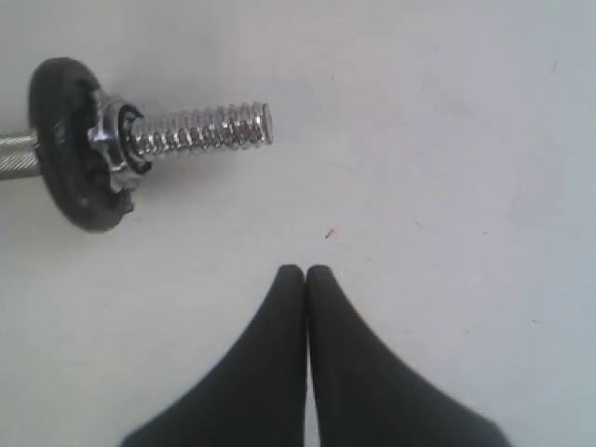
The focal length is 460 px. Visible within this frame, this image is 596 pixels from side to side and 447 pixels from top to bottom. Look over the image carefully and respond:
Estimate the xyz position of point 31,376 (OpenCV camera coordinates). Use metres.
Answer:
(-0.179, 0.116, 0.311)

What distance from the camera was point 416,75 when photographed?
269mm

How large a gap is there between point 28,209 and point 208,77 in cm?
14.4

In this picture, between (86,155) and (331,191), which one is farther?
(331,191)

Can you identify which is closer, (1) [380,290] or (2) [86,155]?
(2) [86,155]

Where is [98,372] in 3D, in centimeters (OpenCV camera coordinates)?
(-13.2, 11.2, 30.8)

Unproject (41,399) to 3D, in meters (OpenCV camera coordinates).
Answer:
(-0.172, 0.132, 0.312)

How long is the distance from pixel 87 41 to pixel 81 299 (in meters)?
0.163

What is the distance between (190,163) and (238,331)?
0.369ft

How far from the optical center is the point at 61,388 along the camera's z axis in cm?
31.0

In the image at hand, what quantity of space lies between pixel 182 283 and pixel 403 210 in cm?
14.7

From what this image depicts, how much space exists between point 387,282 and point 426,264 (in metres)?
0.026

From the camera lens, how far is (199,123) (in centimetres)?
24.0

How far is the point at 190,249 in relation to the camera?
0.962 ft

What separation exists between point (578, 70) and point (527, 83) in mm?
28

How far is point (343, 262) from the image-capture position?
28.7cm

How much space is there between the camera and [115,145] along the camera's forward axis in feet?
0.772

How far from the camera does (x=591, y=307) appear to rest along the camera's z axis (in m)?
0.279

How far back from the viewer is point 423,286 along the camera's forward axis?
28.5 cm

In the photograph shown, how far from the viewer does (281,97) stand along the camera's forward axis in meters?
0.277
